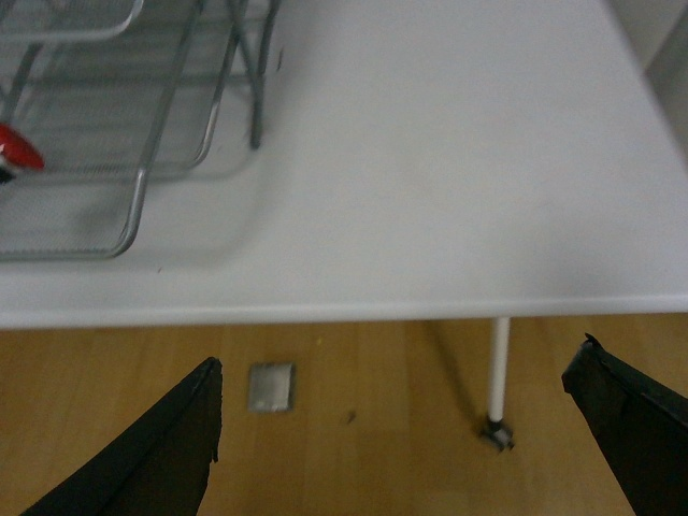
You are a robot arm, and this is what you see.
Prompt: Estimate the distance that separates the leg @ x=497, y=371 and the point at x=326, y=488. In inches, please.
Response: 17.4 inches

Prompt: Who is nearer to the camera, the leg @ x=497, y=371 or the point at x=369, y=228?
Response: The point at x=369, y=228

Prompt: Next: the point at x=407, y=184 or the point at x=542, y=500, which is closer to the camera?
Response: The point at x=407, y=184

Prompt: please estimate depth for the point at x=380, y=232
In inches, please.
Response: 14.3 inches

Prompt: 80 inches: is the point at x=326, y=488 farther than that from the camera?
Response: No

